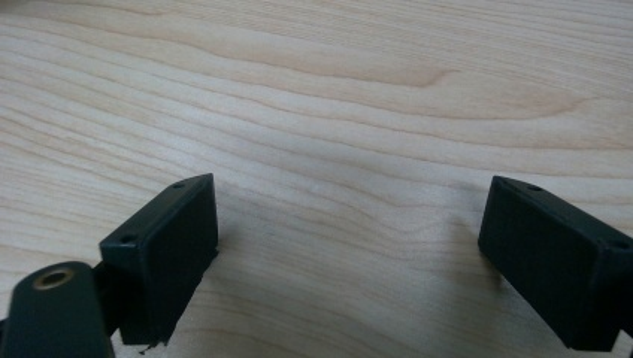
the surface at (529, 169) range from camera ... 0.112 m
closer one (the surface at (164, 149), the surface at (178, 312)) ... the surface at (178, 312)
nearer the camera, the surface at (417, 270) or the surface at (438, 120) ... the surface at (417, 270)
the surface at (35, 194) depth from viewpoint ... 0.109 m
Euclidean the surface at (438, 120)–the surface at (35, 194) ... 0.145 m
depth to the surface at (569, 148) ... 0.116 m
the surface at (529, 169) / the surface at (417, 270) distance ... 0.056 m
